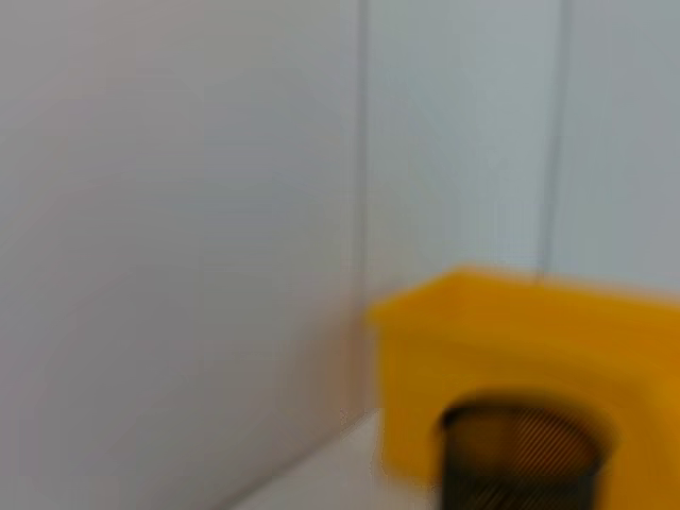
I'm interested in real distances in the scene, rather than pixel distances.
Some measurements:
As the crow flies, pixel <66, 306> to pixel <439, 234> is 36.9 cm.
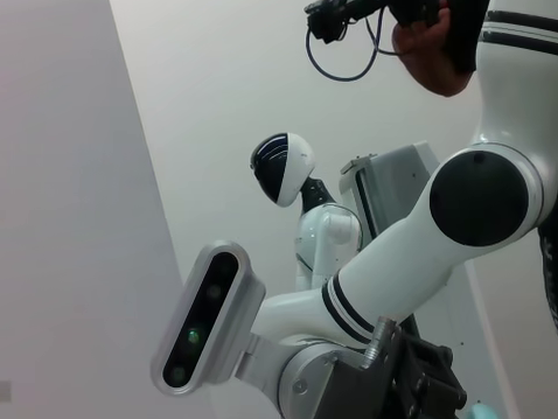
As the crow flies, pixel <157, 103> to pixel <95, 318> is 187.1 cm.
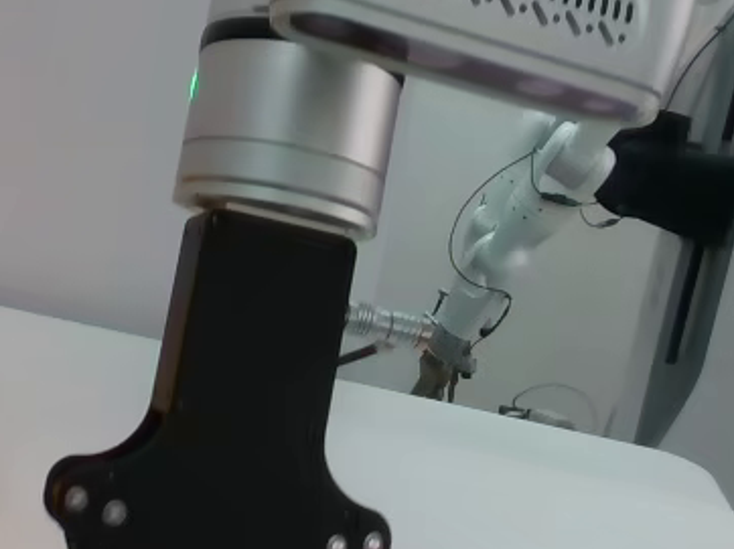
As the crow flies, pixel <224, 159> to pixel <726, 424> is 184.8 cm.
